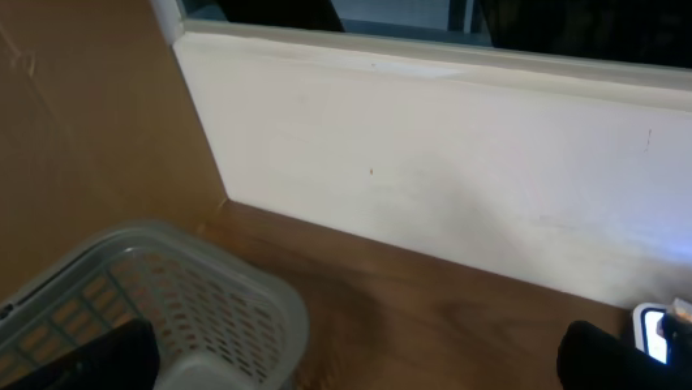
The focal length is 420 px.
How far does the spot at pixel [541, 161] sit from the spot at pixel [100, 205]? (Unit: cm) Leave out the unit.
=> 65.5
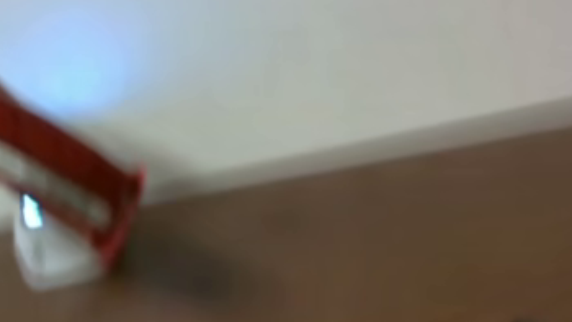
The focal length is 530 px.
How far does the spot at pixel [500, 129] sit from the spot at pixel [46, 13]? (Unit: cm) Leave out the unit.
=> 51.8
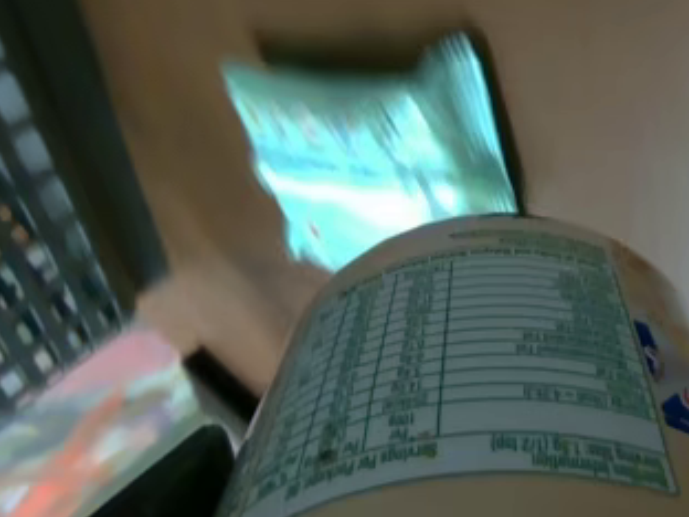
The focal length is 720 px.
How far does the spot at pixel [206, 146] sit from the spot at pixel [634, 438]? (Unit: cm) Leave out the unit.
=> 33.2
